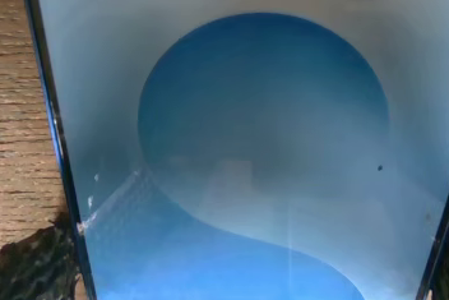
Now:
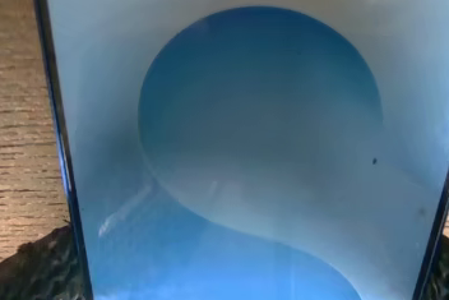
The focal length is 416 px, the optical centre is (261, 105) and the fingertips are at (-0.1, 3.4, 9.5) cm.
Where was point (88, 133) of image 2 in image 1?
[84, 128]
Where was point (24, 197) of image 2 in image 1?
[16, 199]
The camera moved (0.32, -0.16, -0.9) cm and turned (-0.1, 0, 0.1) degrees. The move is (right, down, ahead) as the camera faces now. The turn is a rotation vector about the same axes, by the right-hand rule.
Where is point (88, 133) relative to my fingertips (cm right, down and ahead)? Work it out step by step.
Match in image 1: (84, 128)
Lens distortion: small
Without the rotation = (84, 128) rotated by (0.1, 0, -0.1) degrees = (84, 128)
Disparity in y = 128 - 133 = -5 px, too small to triangulate
Depth by eye: about 7.6 cm
Right of the camera = (x - centre x) * depth / focal length = (88 - 261) * 7.6 / 416 = -3.2 cm
Down from the camera = (y - centre y) * depth / focal length = (133 - 105) * 7.6 / 416 = 0.5 cm
From the fingertips = (right, down, depth) - fingertips = (-3.2, 0.5, 7.6) - (-0.1, 3.4, 9.5) = (-3.1, -2.9, -1.9) cm
Is that point where the fingertips would close? no
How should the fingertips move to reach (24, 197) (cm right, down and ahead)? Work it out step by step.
Match in image 1: (16, 199)
Lens distortion: small
Without the rotation = (16, 199) rotated by (0.1, 0, -0.1) degrees = (16, 199)
Disparity in x = 16 - 24 = -8 px, too small to triangulate
Depth by eye: about 10.0 cm
Right of the camera = (x - centre x) * depth / focal length = (24 - 261) * 10.0 / 416 = -5.7 cm
Down from the camera = (y - centre y) * depth / focal length = (197 - 105) * 10.0 / 416 = 2.2 cm
From the fingertips = (right, down, depth) - fingertips = (-5.7, 2.2, 10.0) - (-0.1, 3.4, 9.5) = (-5.6, -1.2, 0.5) cm
Is that point where the fingertips would close? no
